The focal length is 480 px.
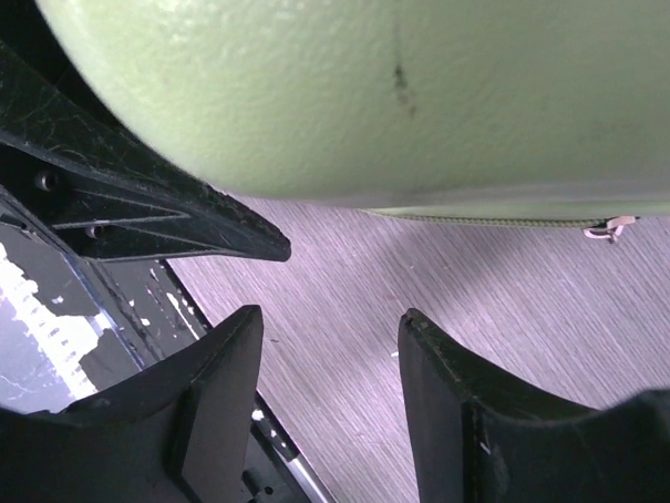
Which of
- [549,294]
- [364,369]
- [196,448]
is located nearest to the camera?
[196,448]

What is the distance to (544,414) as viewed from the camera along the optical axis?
0.067m

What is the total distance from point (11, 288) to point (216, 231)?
282 millimetres

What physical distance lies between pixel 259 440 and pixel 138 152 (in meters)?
0.240

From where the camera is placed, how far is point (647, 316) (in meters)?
0.254

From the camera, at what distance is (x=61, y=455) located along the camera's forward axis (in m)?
0.046

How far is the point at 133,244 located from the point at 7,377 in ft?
0.942

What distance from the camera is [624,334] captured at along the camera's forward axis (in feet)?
0.847

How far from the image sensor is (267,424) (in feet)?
1.058

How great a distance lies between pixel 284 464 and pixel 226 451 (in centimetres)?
24.6

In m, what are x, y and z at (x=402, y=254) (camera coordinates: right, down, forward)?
(0.040, 0.002, 0.283)

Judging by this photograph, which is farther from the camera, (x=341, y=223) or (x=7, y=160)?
(x=341, y=223)

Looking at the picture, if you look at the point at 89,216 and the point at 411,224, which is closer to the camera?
the point at 89,216

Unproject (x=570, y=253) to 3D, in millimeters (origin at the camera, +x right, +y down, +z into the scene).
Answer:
(129, 1, 259)

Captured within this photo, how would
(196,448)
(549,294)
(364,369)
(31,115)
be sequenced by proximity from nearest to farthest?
1. (196,448)
2. (31,115)
3. (549,294)
4. (364,369)

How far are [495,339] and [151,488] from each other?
24.6 cm

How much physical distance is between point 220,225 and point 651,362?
0.241 meters

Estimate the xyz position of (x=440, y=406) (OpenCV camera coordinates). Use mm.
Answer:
(20, 29, 89)

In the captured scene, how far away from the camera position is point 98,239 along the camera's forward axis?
0.178m

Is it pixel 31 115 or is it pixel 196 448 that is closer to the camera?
pixel 196 448

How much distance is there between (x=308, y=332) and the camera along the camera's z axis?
1.005 feet

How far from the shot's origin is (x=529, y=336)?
0.271 metres

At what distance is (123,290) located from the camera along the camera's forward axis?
13.25 inches
